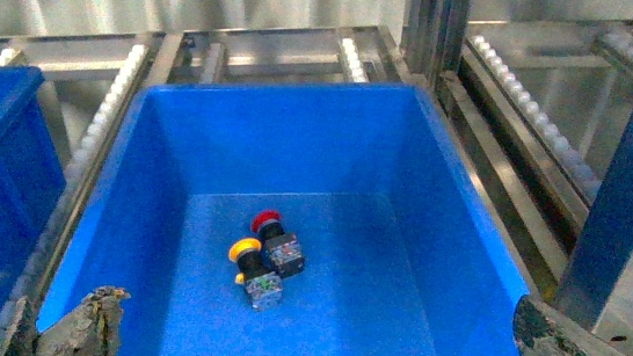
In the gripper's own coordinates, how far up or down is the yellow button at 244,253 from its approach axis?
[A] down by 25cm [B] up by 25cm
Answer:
A
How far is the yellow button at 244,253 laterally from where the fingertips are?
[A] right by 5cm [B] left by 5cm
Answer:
B
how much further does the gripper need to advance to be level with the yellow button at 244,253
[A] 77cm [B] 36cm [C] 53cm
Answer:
B
